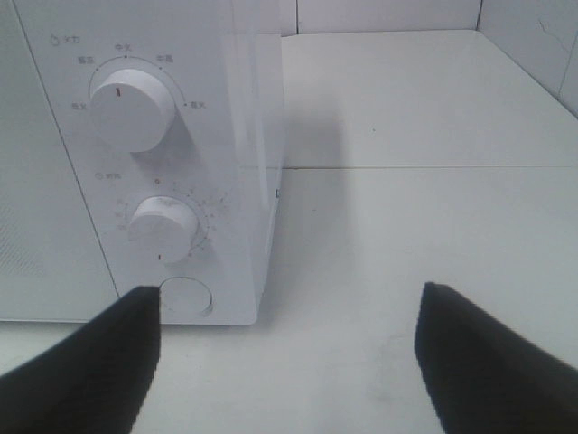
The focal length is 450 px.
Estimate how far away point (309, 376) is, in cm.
29.9
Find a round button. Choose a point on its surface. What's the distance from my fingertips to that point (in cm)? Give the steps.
Where the fingertips would meet: at (289, 317), depth ~ 12.0 cm
Round button: at (131, 104), depth ~ 21.1 cm
Forward = object depth - fingertip depth = 21.1 - 12.0 = 9.1 cm
Right of the fingertips ~ -7.3 cm
Down from the fingertips ~ -7.5 cm
Total distance = sqrt(forward**2 + right**2 + down**2) = sqrt(9.1**2 + (-7.3)**2 + (-7.5)**2) = 13.9 cm
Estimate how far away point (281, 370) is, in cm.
30.3
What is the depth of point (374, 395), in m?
0.287
